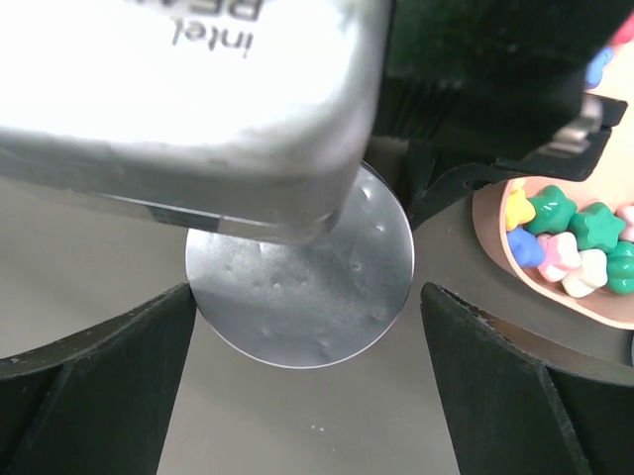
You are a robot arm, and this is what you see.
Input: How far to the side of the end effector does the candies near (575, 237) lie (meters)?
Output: 0.124 meters right.
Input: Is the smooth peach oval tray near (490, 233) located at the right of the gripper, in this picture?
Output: Yes.
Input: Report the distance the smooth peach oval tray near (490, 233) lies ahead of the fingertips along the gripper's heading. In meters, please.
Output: 0.029 meters.
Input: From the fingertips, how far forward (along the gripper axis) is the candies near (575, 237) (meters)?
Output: 0.035 meters.
